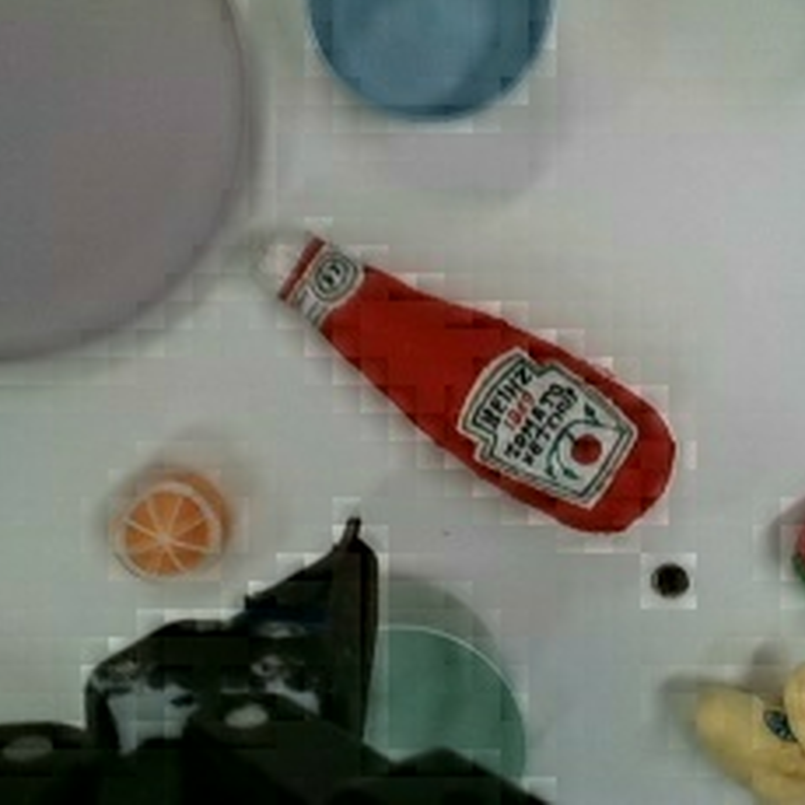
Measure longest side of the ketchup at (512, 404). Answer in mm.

Estimated 206 millimetres.

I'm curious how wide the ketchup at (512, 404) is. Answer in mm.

Roughly 60 millimetres.

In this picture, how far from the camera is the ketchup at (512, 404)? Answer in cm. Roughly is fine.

Somewhere near 47 centimetres.

